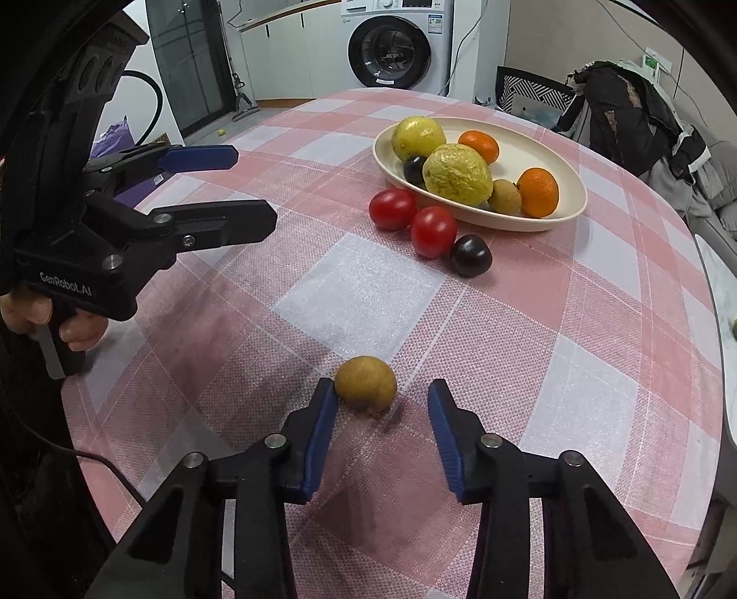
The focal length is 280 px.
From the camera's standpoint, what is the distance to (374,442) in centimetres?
11.7

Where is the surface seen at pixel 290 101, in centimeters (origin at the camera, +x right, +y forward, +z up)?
(-67.6, 154.6, 160.5)

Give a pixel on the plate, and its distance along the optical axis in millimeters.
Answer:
(571, 203), 186 millimeters

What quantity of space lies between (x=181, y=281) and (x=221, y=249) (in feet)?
0.13

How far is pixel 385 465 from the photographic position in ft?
0.37

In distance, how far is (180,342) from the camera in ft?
0.48

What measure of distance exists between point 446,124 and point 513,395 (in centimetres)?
28.3

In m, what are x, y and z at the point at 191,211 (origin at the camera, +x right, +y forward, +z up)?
(-0.070, 0.081, 0.039)

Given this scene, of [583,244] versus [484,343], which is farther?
[583,244]

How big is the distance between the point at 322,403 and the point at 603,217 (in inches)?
11.58

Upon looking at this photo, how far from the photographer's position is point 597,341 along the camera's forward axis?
13.7cm

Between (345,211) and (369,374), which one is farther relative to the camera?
(345,211)

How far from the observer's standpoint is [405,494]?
104mm

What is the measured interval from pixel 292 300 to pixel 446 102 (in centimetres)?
44.5

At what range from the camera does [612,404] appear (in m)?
0.12

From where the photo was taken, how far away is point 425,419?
0.12 meters

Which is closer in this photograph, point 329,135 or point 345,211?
point 345,211

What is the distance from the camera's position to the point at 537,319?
0.481ft
